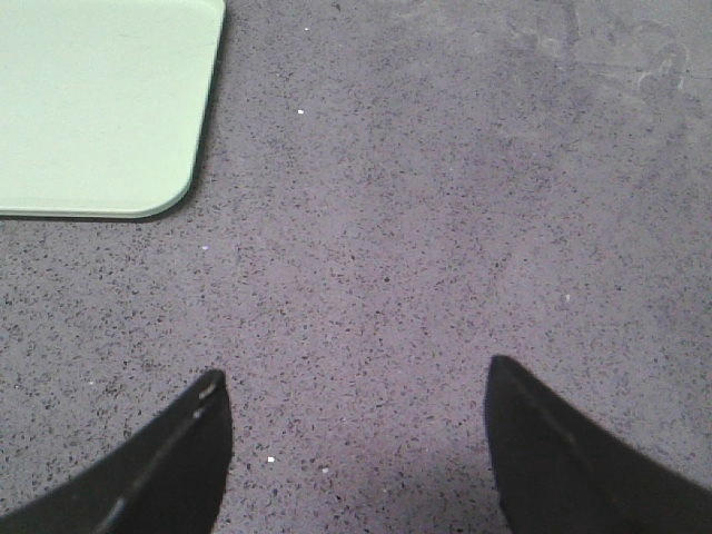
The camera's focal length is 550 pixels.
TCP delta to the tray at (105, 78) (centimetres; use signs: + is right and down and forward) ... (-20.1, -4.8, +35.7)
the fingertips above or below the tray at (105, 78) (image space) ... below
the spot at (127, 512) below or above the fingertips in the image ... below
